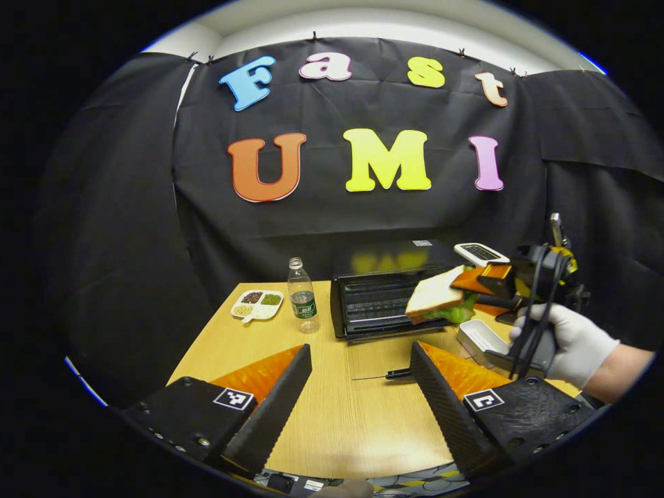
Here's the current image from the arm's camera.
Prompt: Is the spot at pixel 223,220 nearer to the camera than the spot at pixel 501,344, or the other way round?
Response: the spot at pixel 501,344

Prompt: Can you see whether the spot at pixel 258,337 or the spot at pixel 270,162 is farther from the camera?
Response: the spot at pixel 270,162

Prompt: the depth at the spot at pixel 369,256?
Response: roughly 20.1 inches

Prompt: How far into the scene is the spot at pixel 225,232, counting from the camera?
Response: roughly 31.6 inches

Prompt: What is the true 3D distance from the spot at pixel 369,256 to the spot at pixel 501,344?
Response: roughly 15.1 inches

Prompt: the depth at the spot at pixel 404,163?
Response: roughly 29.9 inches

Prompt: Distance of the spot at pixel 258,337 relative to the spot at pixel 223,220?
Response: roughly 20.7 inches

